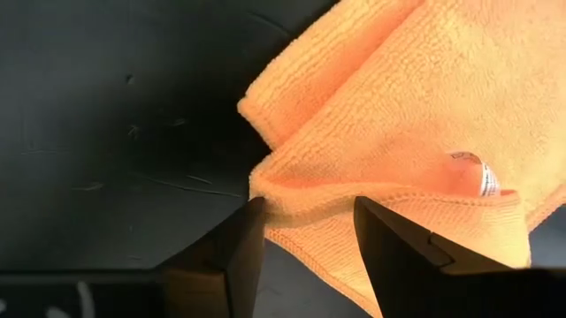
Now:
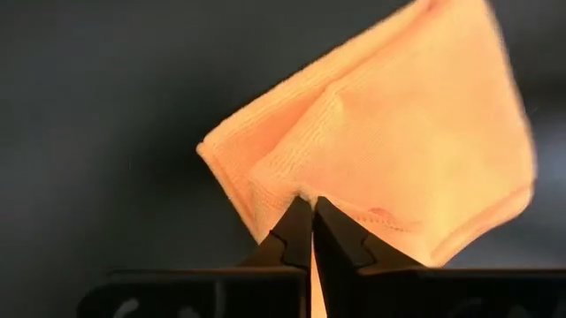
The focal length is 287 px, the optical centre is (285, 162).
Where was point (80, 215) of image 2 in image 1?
[49, 82]
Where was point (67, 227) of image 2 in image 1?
[30, 99]
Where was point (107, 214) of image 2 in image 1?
[92, 88]
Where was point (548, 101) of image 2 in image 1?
out of view
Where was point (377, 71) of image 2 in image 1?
out of view
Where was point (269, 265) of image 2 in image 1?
on the gripper
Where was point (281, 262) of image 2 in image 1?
on the gripper
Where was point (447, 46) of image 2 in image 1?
out of view
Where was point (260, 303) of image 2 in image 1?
on the gripper
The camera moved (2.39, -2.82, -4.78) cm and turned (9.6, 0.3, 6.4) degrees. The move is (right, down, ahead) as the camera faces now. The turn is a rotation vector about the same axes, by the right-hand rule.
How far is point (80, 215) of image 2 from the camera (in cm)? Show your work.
Match in image 1: (49, 82)
Lens distortion: small
Corrected for the turn = (49, 82) rotated by (-9.6, -0.3, -6.4) degrees = (48, 158)
Disparity in y = 158 - 215 = -57 px
Pixels from centre = 158 - 162 = -4 px
Depth = (focal length * move down - pixels from centre * move ahead) / disparity = (287 * (-2.82) - (-4) * (-4.78)) / (-57) = (-809.34 - 19.12) / (-57) = -828.46 / (-57) = 14.5 cm
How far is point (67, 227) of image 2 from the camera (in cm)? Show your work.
Match in image 1: (30, 99)
Lens distortion: small
Corrected for the turn = (30, 99) rotated by (-9.6, -0.3, -6.4) degrees = (28, 176)
Disparity in y = 176 - 227 = -51 px
Pixels from centre = 176 - 162 = 14 px
Depth = (focal length * move down - pixels from centre * move ahead) / disparity = (287 * (-2.82) - 14 * (-4.78)) / (-51) = (-809.34 - (-66.92)) / (-51) = -742.42 / (-51) = 14.6 cm
